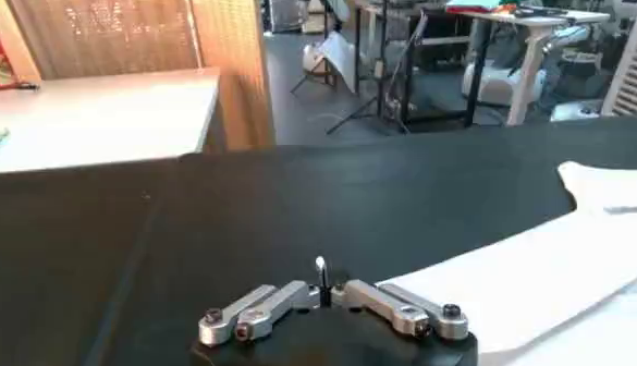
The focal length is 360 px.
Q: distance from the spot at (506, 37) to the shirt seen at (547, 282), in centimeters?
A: roughly 334.3cm
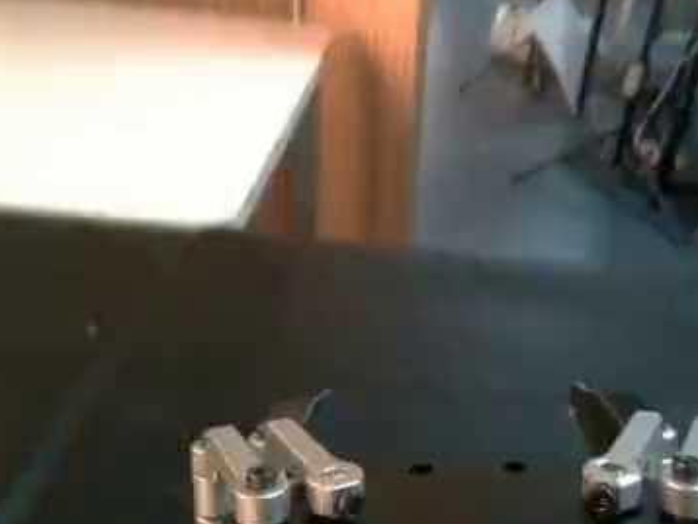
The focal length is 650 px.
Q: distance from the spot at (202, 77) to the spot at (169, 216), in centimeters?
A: roughly 30.6cm
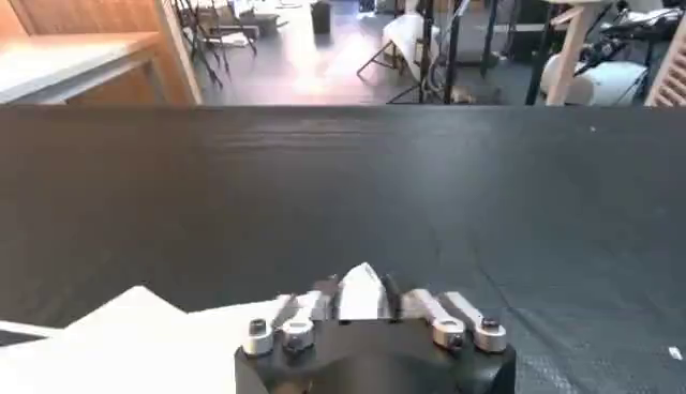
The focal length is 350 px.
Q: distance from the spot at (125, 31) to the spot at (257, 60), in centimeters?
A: roughly 277.8cm
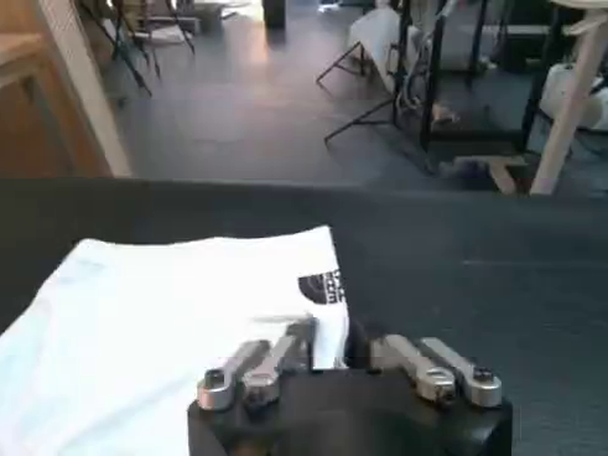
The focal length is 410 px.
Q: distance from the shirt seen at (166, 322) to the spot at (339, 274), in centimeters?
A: roughly 9.9cm
